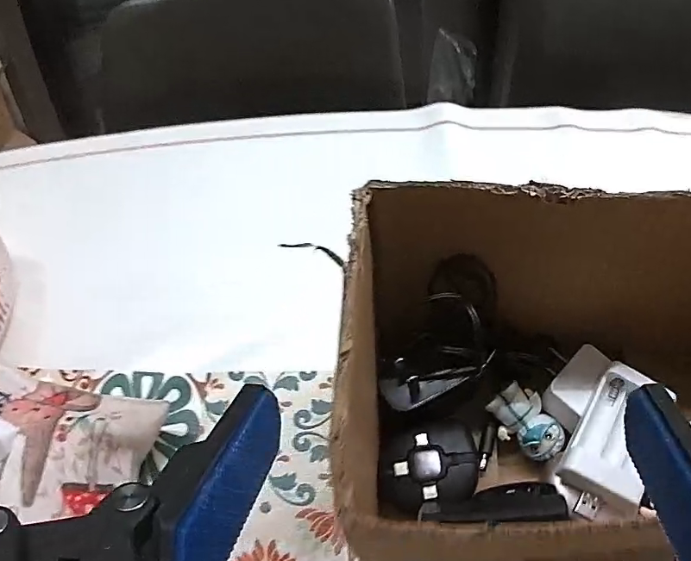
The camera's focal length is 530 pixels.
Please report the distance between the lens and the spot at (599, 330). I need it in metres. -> 0.294 m from the camera.
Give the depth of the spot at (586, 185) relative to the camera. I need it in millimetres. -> It's about 436 mm away.
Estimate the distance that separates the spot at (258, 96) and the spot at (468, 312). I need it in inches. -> Just about 16.8 in.
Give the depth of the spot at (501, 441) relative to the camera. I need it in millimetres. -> It's about 287 mm away.
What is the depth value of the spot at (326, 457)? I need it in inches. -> 12.1 in.
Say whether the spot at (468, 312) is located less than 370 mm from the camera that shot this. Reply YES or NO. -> YES.
